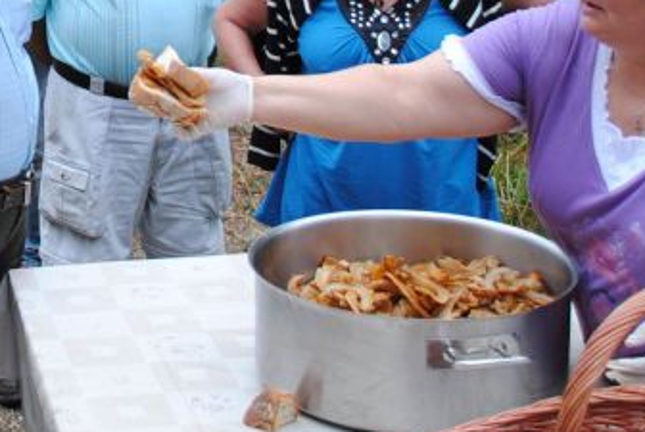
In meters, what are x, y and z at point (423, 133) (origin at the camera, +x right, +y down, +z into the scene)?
(0.18, -0.15, 2.74)

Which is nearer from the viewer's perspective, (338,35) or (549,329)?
(549,329)

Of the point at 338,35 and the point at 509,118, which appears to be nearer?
the point at 509,118

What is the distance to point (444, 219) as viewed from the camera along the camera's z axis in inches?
108

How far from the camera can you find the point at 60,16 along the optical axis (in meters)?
4.04

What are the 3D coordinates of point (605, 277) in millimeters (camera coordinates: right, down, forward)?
(454, 98, 2450)

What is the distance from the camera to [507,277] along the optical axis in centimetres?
252

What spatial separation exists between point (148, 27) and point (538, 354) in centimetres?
197

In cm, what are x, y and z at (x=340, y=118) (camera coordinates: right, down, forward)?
(3, -18, 274)

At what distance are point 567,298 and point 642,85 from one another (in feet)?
1.19

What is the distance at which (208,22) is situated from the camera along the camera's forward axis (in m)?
4.16

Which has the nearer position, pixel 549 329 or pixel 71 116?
pixel 549 329

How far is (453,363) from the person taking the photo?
225 cm

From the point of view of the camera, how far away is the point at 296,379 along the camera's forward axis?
242cm

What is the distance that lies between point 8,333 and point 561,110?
4.13ft

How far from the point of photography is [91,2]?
3.99 metres

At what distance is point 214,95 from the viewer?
8.80 ft

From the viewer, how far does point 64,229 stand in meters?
4.13

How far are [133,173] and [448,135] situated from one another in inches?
61.7

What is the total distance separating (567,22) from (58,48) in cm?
192

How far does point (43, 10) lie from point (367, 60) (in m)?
1.06
